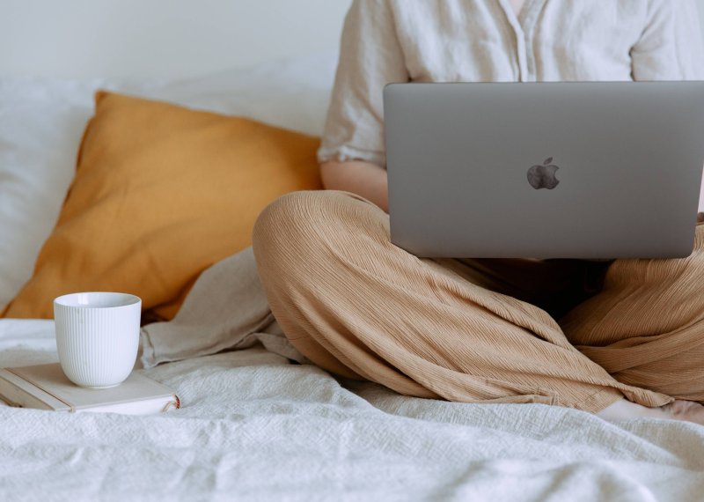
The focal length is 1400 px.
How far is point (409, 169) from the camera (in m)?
1.306
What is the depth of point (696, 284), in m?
1.357
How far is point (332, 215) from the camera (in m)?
1.397
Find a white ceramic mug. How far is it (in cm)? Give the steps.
Location: (97, 336)
Endpoints: (97, 387), (98, 292)
Size in pixels = √((98 - 97)² + (387 - 292)²) = 95 px
Physical size ≈ 9.0 cm
Distance from the camera = focal length · physical size / size in pixels = 1400 · 9.0 / 95 = 132.6 cm
